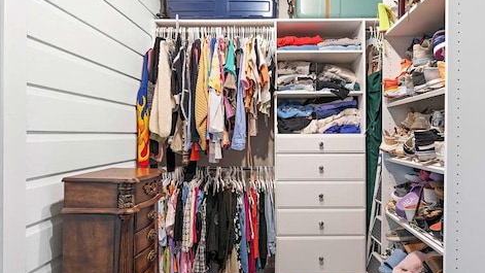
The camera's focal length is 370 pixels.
> Quick one: depth of the white drawer unit near x=322, y=165? No need to be exact.
2.5 m
> The white drawer front near x=320, y=257 is how far from the camera? No need to be exact.
2.5 m
